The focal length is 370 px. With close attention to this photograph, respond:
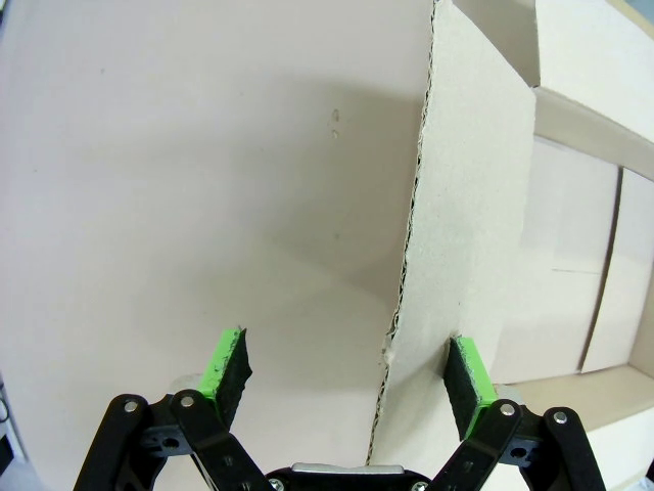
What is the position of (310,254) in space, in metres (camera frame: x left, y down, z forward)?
(0.013, 0.003, 0.283)

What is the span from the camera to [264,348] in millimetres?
291

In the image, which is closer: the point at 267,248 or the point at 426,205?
the point at 426,205

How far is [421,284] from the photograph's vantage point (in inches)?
5.03

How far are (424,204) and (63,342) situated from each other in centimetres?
31.8

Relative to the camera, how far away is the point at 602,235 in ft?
1.050

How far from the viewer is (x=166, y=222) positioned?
0.861ft

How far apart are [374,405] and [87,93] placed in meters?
0.364

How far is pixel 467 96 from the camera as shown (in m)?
0.125

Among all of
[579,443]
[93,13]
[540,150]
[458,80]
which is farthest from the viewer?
[540,150]

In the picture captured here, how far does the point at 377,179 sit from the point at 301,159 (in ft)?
0.197

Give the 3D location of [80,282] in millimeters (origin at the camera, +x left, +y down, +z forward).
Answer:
(204, 26, 259)

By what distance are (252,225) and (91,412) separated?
24.2 cm

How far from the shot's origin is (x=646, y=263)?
0.339m

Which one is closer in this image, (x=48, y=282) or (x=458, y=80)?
(x=458, y=80)

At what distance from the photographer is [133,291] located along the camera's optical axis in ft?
0.878

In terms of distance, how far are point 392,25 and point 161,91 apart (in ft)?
0.623

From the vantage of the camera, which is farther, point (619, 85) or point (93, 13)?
point (93, 13)

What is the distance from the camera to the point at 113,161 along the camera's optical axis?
24.8cm

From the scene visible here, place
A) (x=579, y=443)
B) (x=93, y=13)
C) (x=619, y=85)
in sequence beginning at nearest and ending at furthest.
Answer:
(x=579, y=443) → (x=619, y=85) → (x=93, y=13)

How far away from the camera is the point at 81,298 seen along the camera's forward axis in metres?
0.261

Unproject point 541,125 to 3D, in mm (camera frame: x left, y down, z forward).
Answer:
(-173, -101, 253)

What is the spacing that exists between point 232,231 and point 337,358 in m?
0.135
